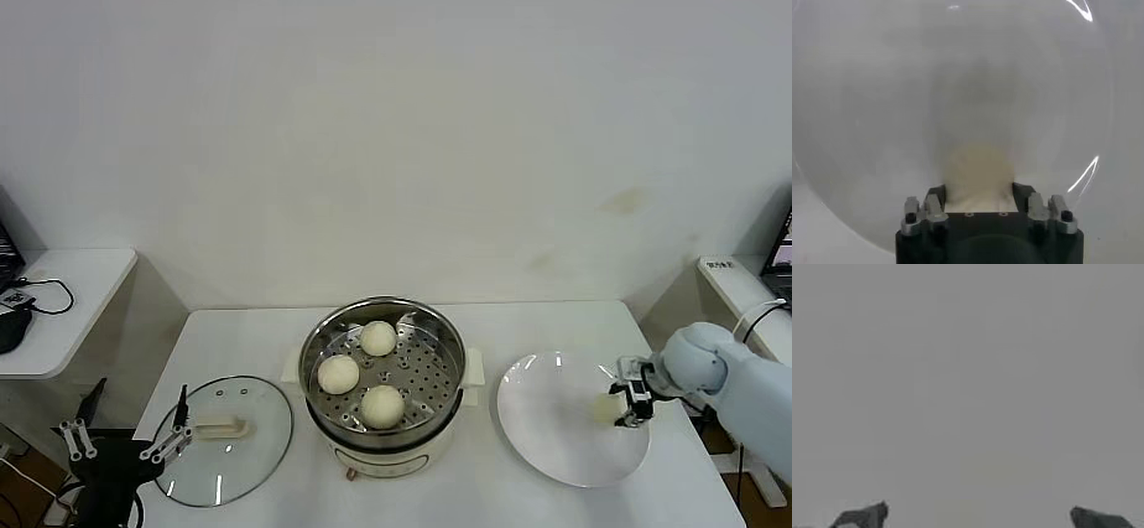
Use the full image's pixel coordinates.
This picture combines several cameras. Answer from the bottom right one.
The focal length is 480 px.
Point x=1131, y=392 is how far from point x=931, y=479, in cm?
Around 32.5 cm.

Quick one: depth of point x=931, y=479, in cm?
The depth is 73.8 cm.

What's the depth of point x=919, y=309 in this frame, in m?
Looks like 0.725 m.

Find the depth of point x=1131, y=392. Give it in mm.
It's about 679 mm away.

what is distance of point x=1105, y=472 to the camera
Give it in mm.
693 mm from the camera.

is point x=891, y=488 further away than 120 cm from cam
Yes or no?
no

